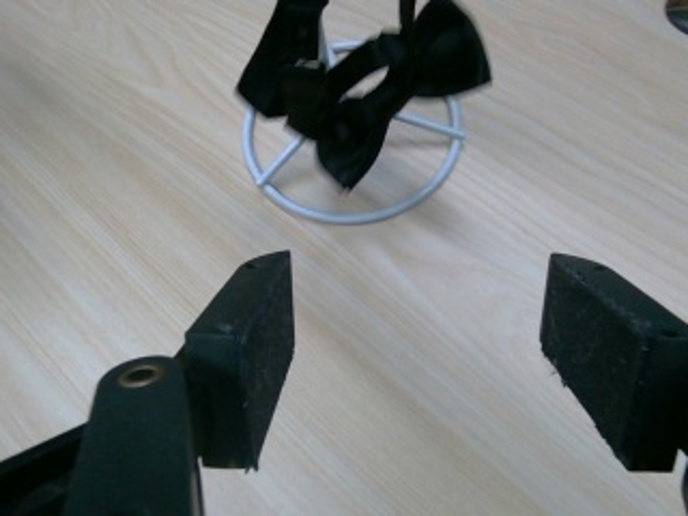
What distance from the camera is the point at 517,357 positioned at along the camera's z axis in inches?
9.07

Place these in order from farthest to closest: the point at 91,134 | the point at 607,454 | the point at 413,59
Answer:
1. the point at 91,134
2. the point at 607,454
3. the point at 413,59

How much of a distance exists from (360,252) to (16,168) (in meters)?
0.231

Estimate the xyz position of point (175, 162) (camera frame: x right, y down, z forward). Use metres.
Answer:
(-0.105, -0.060, 0.301)

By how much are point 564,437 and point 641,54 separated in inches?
9.83

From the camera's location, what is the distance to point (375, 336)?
0.798 feet

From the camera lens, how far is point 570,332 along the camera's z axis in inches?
3.43

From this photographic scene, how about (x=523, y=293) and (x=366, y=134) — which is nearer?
(x=366, y=134)

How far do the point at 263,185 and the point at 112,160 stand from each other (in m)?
0.105

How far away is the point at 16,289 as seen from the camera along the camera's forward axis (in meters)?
0.280

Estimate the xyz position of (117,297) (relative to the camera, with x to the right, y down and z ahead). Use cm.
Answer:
(-12.6, 2.2, 27.0)

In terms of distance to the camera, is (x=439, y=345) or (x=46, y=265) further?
(x=46, y=265)

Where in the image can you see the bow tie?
(368,91)

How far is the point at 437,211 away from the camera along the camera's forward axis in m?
0.265

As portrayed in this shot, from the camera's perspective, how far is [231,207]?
0.283 m

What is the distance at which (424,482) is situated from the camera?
0.704 ft

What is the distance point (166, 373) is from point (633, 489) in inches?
8.85

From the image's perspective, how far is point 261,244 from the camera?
27.2 centimetres
